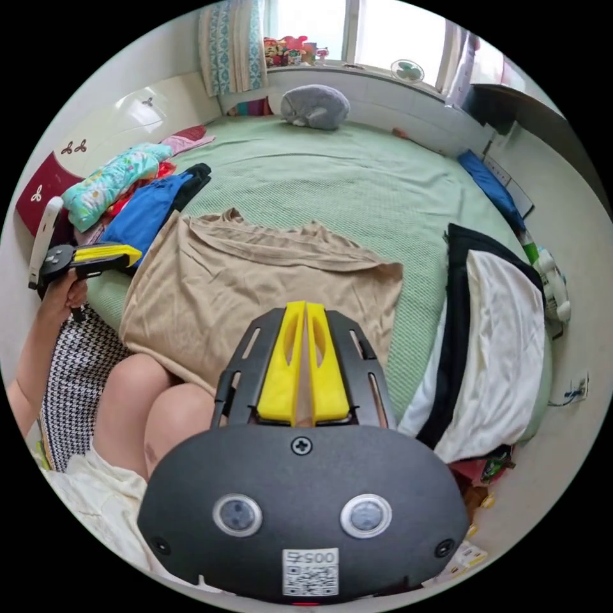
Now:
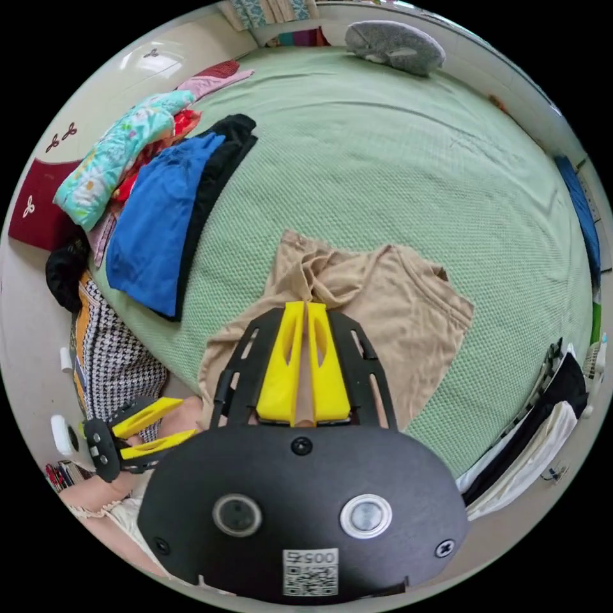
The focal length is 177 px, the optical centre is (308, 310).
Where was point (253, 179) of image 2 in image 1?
[206, 196]
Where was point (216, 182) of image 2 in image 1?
[185, 197]
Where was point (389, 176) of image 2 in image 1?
[280, 185]
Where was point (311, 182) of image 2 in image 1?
[237, 194]
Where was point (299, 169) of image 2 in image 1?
[231, 190]
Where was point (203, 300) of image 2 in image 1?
[164, 258]
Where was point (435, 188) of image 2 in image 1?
[308, 185]
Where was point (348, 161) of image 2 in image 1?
[259, 183]
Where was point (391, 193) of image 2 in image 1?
[279, 192]
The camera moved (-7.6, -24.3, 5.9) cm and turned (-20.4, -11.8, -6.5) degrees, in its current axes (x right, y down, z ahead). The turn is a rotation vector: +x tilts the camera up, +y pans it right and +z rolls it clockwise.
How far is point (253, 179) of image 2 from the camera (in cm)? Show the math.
Match in image 1: (206, 196)
Lens distortion: too large to triangulate
Estimated depth: about 22.5 cm
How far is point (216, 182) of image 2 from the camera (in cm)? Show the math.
Match in image 1: (185, 197)
Lens distortion: too large to triangulate
Estimated depth: about 20.8 cm
